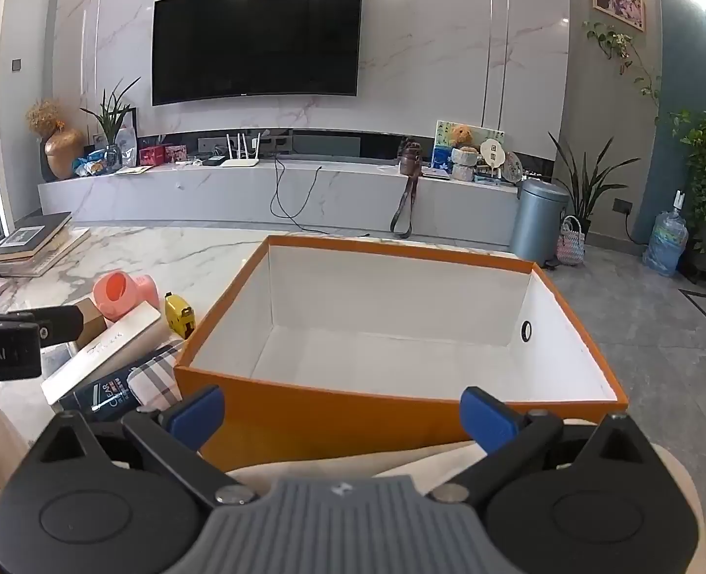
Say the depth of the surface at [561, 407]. 19 centimeters
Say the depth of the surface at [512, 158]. 187 centimeters
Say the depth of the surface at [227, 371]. 28 centimeters
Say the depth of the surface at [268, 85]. 174 centimeters
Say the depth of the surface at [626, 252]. 207 centimeters
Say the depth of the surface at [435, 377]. 38 centimeters
